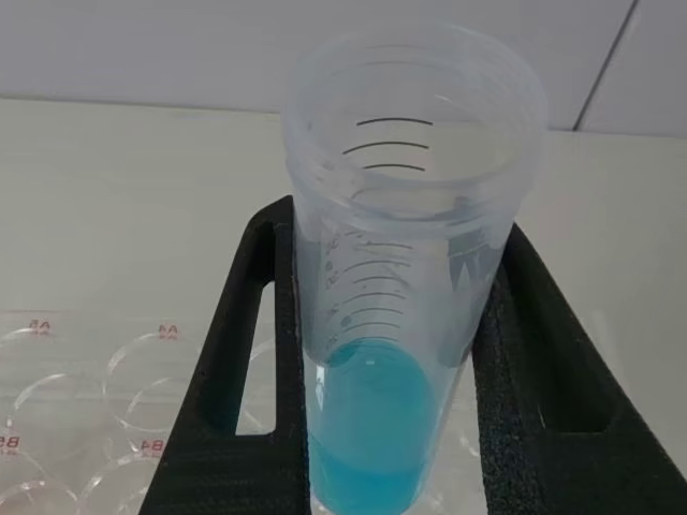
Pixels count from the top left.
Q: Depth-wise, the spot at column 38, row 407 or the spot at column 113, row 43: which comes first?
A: The spot at column 38, row 407.
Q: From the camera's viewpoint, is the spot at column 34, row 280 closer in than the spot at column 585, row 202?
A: Yes.
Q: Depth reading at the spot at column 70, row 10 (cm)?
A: 33.4 centimetres.
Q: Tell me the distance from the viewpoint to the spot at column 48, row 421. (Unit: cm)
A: 26.0 centimetres.
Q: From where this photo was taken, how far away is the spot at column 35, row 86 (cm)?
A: 36.6 centimetres.
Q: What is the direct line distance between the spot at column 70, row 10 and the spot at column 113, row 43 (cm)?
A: 2.6 centimetres.
